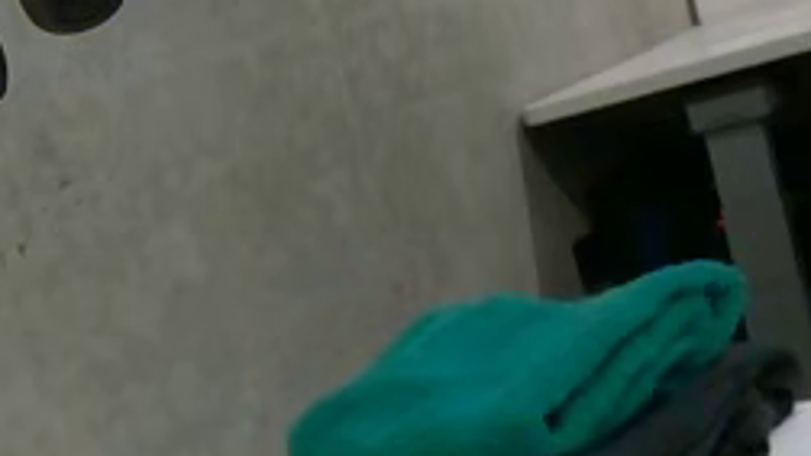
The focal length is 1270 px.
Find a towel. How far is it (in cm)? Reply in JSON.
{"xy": [492, 389], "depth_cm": 59.3}
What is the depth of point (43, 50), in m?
0.96
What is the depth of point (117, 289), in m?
1.00
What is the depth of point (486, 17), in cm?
172.9
